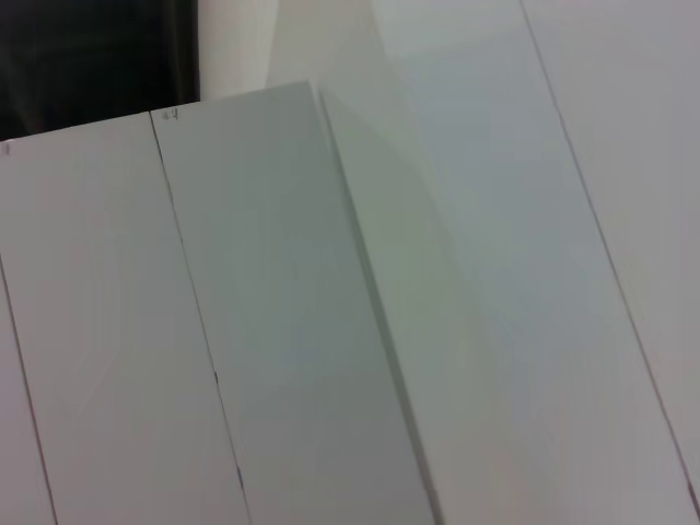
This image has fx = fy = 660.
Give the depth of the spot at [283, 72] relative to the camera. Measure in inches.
63.5 inches
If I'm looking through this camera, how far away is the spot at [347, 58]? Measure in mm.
1182 millimeters
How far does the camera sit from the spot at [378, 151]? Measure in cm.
114.9 centimeters
